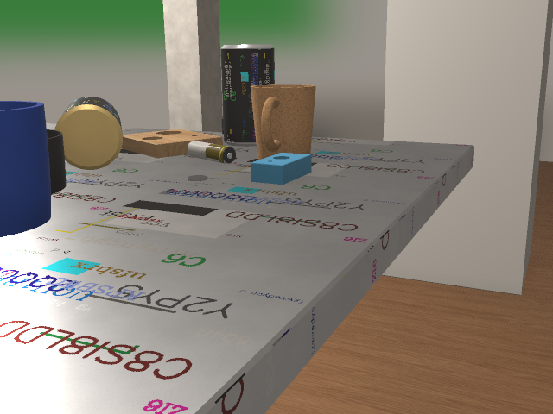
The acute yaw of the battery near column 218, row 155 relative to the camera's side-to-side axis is 48 deg.
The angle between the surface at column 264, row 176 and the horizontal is 90 deg.
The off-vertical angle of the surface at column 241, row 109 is 0 deg.
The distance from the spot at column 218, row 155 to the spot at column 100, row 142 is 11.9 cm.
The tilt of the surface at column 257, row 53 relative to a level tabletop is 90 deg.
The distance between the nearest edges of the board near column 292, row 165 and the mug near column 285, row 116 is 1.4 cm.
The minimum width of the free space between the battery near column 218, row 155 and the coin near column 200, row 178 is 6.2 cm.
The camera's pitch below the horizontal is 15 deg.
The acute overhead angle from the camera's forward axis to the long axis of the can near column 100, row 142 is 15 deg.
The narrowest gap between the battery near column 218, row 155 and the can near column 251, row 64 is 7.4 cm.
